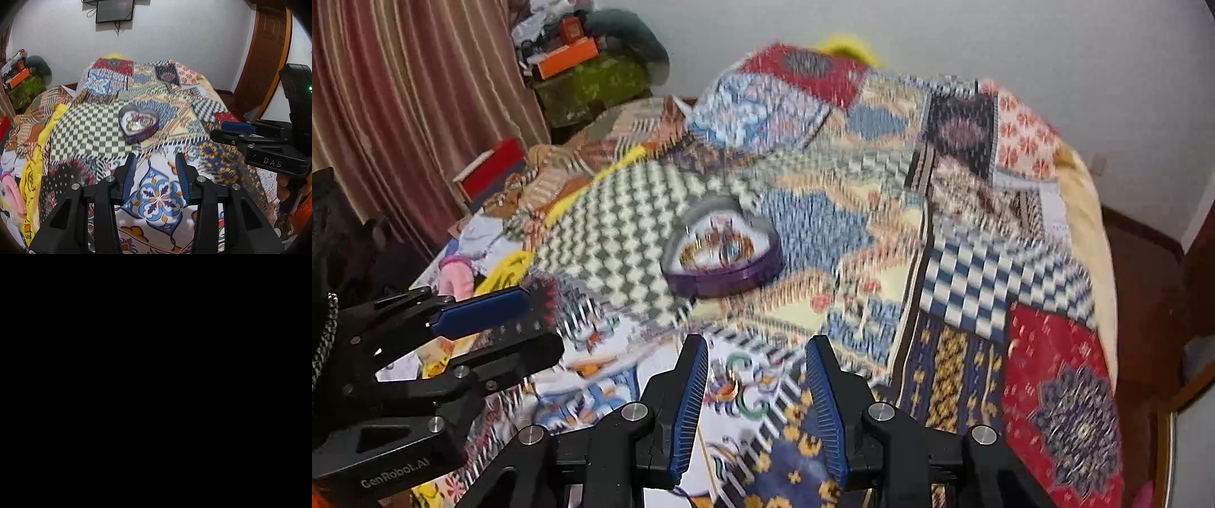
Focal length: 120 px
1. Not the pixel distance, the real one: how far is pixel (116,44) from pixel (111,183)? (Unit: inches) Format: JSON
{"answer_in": 57.1}
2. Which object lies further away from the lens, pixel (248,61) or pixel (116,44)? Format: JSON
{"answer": "pixel (248,61)"}
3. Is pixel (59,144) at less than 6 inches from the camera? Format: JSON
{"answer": false}
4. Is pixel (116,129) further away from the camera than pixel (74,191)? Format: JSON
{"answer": true}
